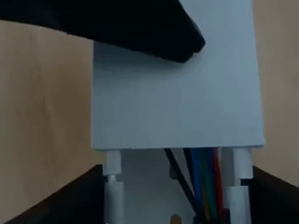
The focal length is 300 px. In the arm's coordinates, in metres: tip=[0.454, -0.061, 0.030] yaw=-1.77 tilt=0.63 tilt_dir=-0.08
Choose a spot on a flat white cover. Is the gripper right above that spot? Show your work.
Flat white cover: at (175, 75)
Where the gripper would land: (177, 184)
Error right in the image ≈ 0.001 m
Error up in the image ≈ 0.027 m
Image right, in the arm's axes = (cos(yaw), sin(yaw)) = (cos(-1.77), sin(-1.77)) = (-0.198, -0.980)
Image up, in the arm's axes = (-sin(yaw), cos(yaw)) = (0.980, -0.198)
Move = error right × image right + error up × image up = 0.001 × (-0.198, -0.980) + 0.027 × (0.980, -0.198) = (0.026, -0.006) m
Goal = tip + move = (0.454, -0.061) + (0.026, -0.006) = (0.480, -0.067) m
Distance to move = √(0.026² + (-0.006)²) = 0.027 m
Lined up (within 0.02 m)? 0.027 ≥ 0.02, so no
